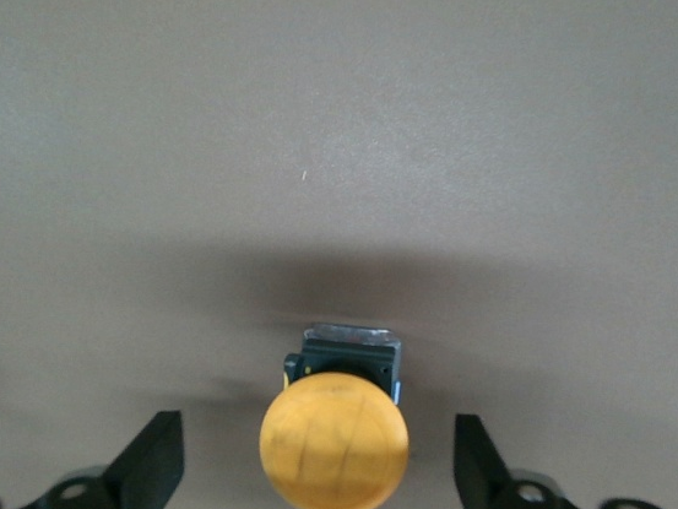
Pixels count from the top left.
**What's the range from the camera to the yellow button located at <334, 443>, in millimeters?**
121 millimeters

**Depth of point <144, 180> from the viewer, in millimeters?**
199 millimeters

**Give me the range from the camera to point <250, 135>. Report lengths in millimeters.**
194 millimeters

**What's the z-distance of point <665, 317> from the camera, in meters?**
0.189 meters

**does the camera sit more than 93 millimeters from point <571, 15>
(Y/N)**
Y

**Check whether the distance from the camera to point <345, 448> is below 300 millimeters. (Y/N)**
Y

